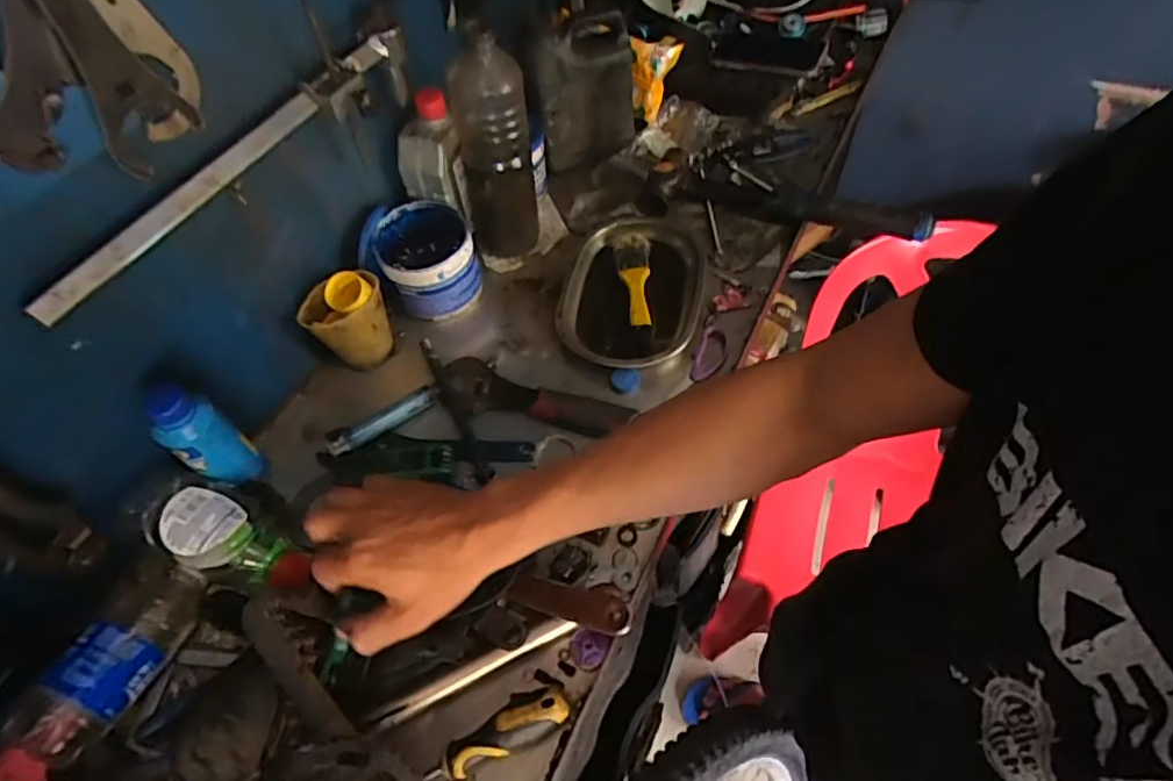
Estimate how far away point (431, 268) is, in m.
0.703
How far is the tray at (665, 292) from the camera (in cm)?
78.6
